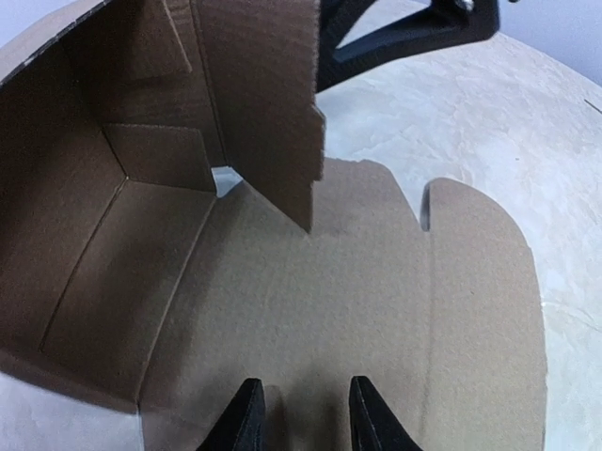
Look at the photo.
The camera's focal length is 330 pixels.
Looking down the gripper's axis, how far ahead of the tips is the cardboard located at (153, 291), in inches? 1.7 inches
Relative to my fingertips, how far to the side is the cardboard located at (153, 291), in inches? left: 2.6 inches
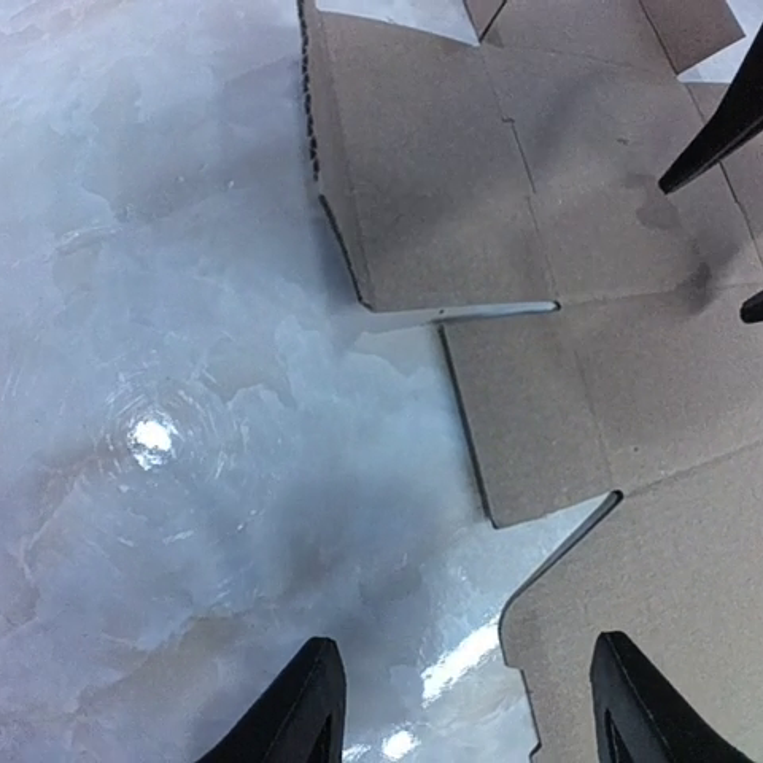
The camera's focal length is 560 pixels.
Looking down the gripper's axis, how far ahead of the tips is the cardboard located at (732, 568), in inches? 2.5 inches
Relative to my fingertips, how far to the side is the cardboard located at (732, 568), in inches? right: 3.7 inches
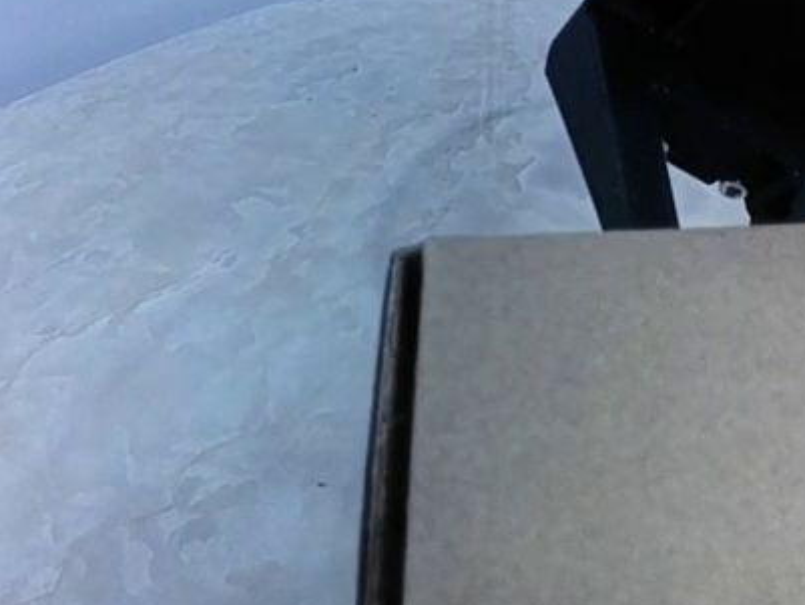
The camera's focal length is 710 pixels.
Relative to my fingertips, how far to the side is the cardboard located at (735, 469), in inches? right: 0.8 inches
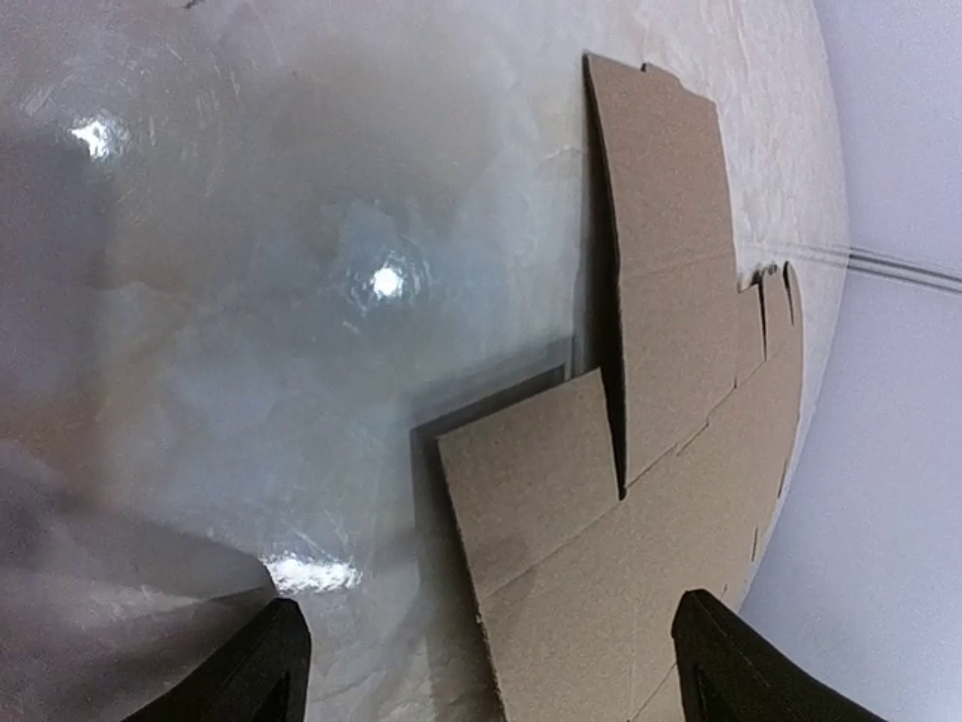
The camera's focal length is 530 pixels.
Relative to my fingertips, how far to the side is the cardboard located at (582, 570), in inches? right: 1.1 inches
